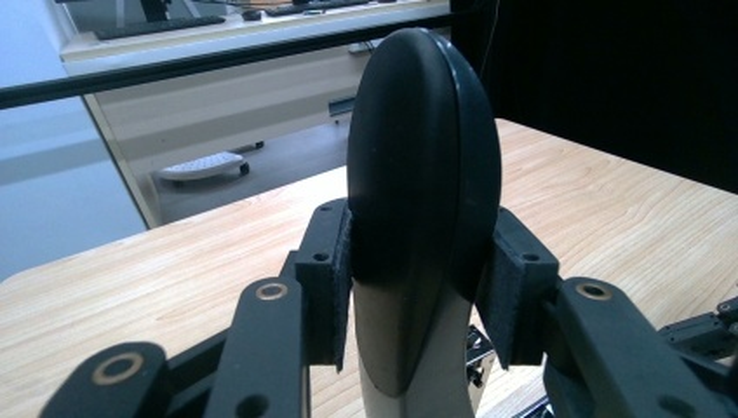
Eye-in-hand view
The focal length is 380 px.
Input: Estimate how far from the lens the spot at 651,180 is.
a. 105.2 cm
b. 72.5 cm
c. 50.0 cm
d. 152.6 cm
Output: c
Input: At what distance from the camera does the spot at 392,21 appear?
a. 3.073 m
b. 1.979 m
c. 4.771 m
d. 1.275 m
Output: d
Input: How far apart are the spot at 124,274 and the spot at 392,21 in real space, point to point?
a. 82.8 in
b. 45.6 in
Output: b
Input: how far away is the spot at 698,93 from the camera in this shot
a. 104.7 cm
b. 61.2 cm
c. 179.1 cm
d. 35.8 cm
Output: a
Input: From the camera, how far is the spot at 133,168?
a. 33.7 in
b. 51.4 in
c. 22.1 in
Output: b
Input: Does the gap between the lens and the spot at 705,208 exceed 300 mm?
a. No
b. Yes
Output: b
